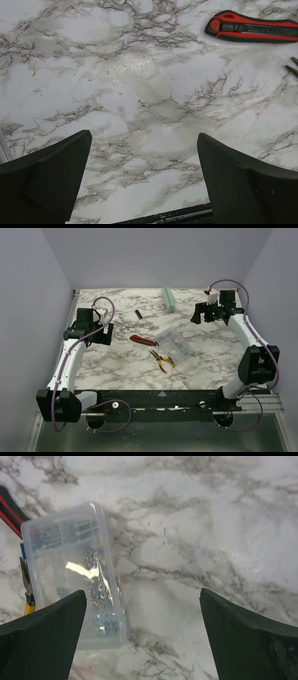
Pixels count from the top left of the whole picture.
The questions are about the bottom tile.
how far the spot at pixel x=256, y=585 from the spot at pixel x=254, y=601
(Unit: centimetres) Just the number.
2.2
depth of the spot at pixel x=12, y=490
(Unit: centimetres) Just the number.
34.5
Where along the depth axis is the spot at pixel x=182, y=456, counting from the camera (centimetres)? Just the number.
26.1
Is the spot at pixel x=254, y=601 farther from the camera than the spot at pixel x=81, y=566, or is it the other way around?
spot at pixel x=81, y=566
How far does the spot at pixel x=48, y=637 lie from the point of view of this shot (centimetres)? Just the number.
9.4
